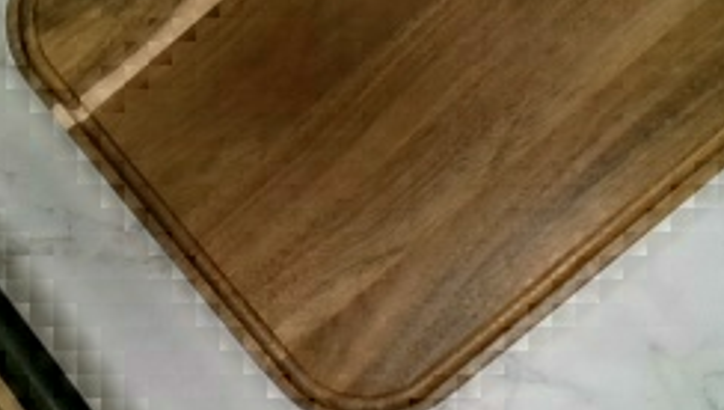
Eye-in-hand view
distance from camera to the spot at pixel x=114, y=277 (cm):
47.2
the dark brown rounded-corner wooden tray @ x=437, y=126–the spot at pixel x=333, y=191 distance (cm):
6.0
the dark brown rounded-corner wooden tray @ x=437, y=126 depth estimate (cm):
44.8
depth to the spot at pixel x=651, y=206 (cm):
44.0
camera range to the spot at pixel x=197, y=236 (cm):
45.5
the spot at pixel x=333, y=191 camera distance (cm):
45.0
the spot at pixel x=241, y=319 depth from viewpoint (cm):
45.1
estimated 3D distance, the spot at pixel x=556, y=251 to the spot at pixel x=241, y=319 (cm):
15.6
